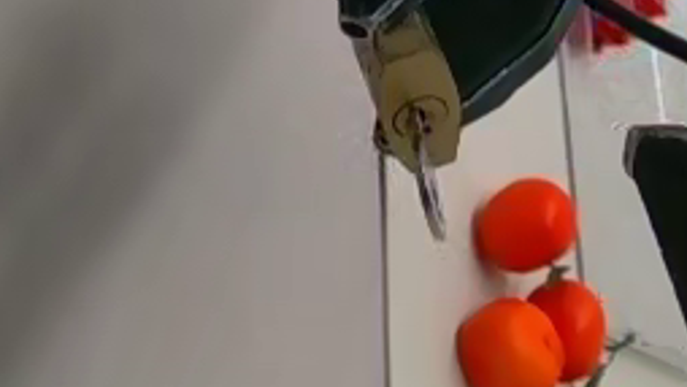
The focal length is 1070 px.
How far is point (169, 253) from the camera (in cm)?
28.9
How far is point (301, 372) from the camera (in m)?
0.33
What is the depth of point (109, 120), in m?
0.28
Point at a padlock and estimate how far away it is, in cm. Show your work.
Position in the image: (412, 90)
Edges: (374, 102), (455, 83)
Size in pixels = sqrt((455 - 374)^2 + (102 - 83)^2) = 83 px
Real size ≈ 1.0 cm
Depth = focal length * real size / size in pixels = 1070 * 1.0 / 83 = 12.9 cm
